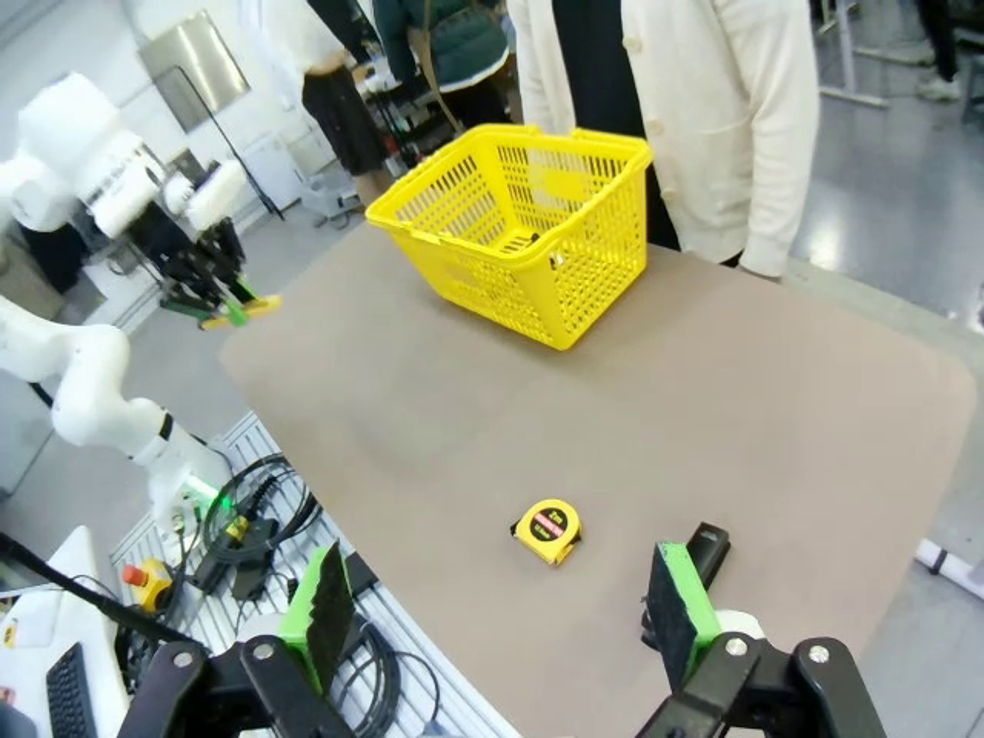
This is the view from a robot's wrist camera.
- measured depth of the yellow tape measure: 0.53 m.
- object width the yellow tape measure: 0.06 m.
